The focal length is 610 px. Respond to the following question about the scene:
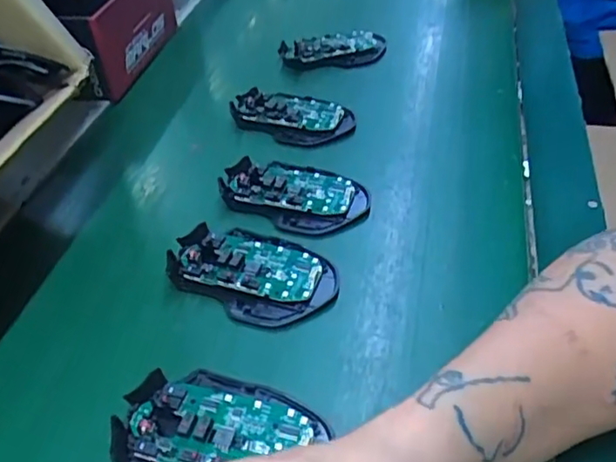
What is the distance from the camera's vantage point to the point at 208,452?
1.047 ft

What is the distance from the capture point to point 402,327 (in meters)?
0.386

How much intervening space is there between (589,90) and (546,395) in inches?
35.67

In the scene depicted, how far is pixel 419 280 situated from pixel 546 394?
0.149 m

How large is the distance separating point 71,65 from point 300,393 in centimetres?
27.5

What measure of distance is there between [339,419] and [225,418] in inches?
2.44

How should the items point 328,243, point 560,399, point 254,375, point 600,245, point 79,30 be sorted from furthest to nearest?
point 79,30, point 328,243, point 254,375, point 600,245, point 560,399

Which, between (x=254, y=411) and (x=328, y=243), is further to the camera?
(x=328, y=243)

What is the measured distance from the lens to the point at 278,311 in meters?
0.393

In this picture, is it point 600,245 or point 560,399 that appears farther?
point 600,245

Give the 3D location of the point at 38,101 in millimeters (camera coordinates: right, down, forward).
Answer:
(-187, -90, 413)

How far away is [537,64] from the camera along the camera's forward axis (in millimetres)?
639

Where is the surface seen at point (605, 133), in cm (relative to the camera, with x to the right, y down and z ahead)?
(36.3, -11.9, 75.1)

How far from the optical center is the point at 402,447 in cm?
23.3

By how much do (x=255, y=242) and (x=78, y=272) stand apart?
140 millimetres

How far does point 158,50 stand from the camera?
0.697m

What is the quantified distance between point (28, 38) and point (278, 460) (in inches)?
13.50

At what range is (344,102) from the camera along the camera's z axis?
59.7cm

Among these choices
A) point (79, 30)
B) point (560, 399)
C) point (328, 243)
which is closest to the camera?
point (560, 399)

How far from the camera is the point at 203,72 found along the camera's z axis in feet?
2.450

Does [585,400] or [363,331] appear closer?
[585,400]

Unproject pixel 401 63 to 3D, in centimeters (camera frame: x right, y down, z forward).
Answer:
(10.0, -18.1, 65.2)

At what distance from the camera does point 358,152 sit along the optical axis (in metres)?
0.534
